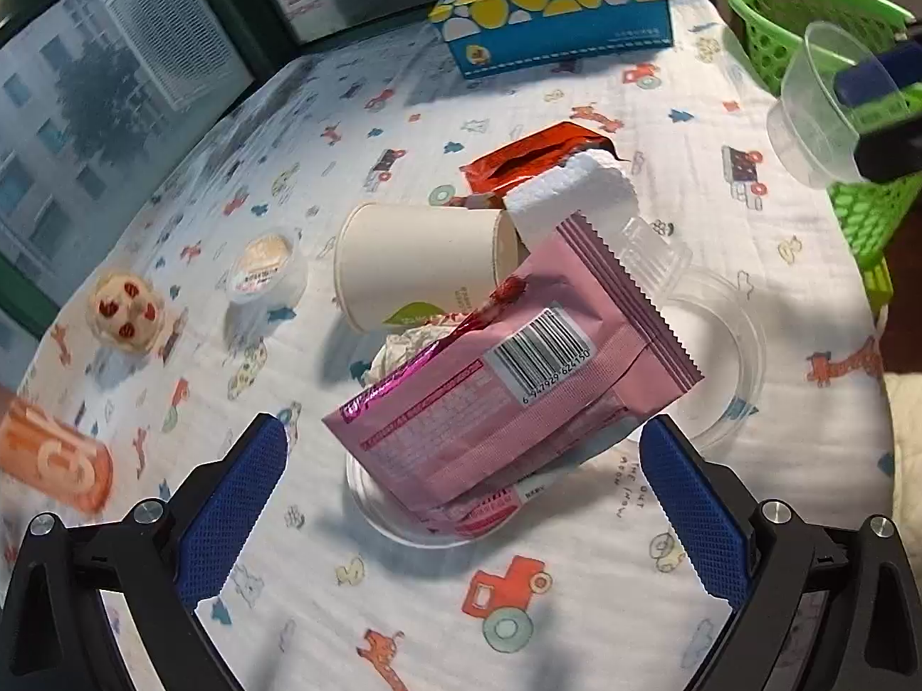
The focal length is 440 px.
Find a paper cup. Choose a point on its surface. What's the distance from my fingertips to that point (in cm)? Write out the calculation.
Where the fingertips would meet: at (463, 409), depth ≈ 13.1 cm
Paper cup: at (407, 263), depth ≈ 21.5 cm
Forward = object depth - fingertip depth = 21.5 - 13.1 = 8.4 cm
Right of the fingertips ≈ -2.8 cm
Down from the fingertips ≈ -5.0 cm
Distance = √(forward² + right² + down²) = √(8.4² + (-2.8)² + (-5.0)²) = 10.2 cm
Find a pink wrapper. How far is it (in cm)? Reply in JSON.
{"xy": [569, 353], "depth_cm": 13.5}
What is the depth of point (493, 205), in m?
0.222
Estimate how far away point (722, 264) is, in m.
0.202
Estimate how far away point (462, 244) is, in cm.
20.9
